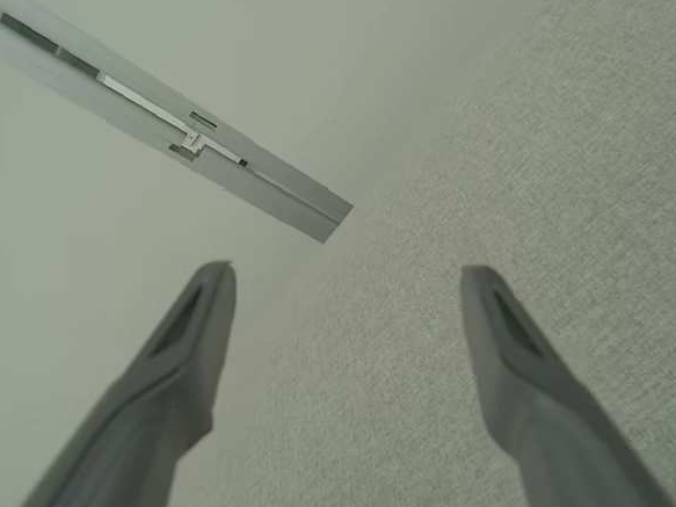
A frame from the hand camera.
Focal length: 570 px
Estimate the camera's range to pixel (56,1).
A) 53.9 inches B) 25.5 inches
B
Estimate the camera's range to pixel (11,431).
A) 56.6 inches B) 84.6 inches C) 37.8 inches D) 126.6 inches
C
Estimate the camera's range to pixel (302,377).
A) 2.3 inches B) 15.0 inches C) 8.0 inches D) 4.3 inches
B
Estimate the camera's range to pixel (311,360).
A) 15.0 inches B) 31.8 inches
A
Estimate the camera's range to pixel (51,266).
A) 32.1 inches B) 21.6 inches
A
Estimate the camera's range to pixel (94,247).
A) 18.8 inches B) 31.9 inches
B
